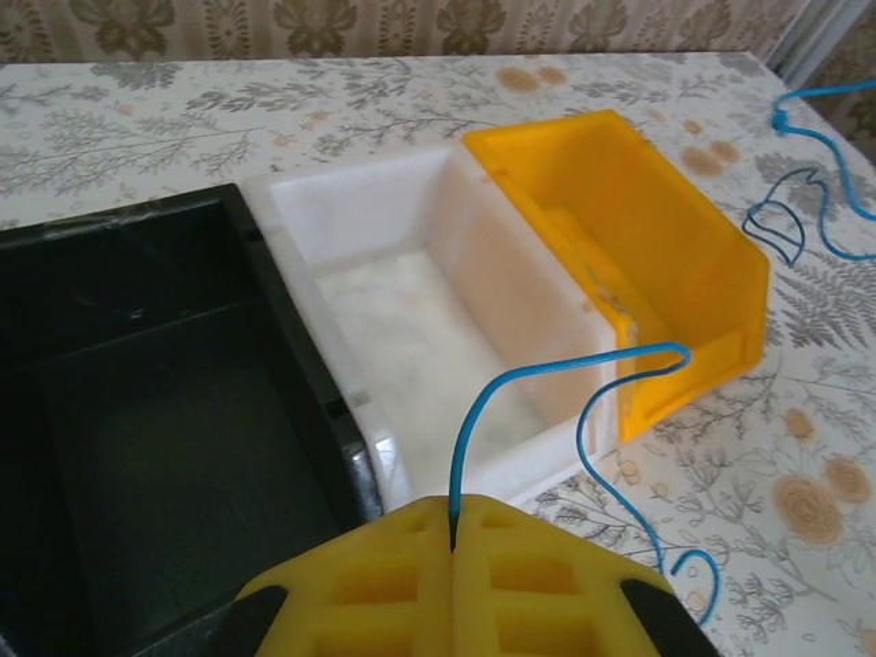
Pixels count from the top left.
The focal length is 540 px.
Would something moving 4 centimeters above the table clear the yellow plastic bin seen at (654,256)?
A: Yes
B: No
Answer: B
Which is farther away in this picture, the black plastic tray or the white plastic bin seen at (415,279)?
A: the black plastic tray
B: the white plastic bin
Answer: B
